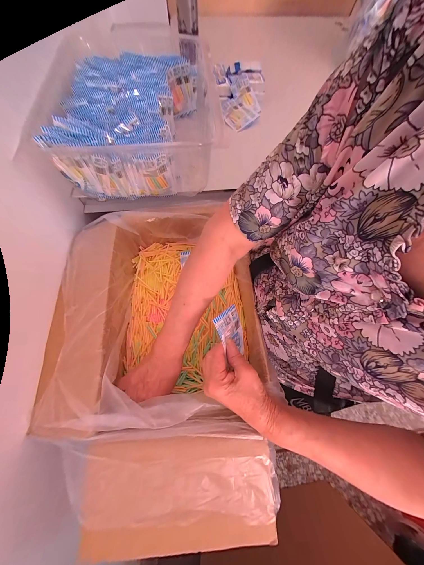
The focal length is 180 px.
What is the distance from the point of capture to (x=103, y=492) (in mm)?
224

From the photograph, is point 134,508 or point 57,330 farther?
point 57,330

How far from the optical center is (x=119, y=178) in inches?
14.68

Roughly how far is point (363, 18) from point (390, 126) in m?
0.91

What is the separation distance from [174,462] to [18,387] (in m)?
0.52

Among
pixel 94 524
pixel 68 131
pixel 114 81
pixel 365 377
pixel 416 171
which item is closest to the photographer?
pixel 416 171

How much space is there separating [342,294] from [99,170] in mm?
454

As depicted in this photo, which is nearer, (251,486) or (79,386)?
(251,486)

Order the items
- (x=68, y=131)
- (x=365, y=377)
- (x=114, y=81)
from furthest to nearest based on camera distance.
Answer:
1. (x=114, y=81)
2. (x=68, y=131)
3. (x=365, y=377)

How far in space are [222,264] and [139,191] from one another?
0.29 metres

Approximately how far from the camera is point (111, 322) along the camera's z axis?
0.32 meters

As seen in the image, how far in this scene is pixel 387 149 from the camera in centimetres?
13.0

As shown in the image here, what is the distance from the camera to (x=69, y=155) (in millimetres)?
324

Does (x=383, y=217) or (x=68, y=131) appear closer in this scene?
(x=383, y=217)

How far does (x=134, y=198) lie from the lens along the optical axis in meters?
0.43

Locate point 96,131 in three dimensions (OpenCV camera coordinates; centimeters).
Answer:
(-21.4, -27.9, 33.7)

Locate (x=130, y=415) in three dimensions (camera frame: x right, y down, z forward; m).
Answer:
(-0.113, 0.184, 0.252)

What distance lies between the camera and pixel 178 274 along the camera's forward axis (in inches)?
18.72

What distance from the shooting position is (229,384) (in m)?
0.24

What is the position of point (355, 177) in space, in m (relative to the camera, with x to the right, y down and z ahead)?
(0.118, -0.086, 0.150)

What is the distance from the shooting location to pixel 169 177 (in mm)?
386

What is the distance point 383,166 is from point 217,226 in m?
0.17

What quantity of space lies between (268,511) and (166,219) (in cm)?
48.6
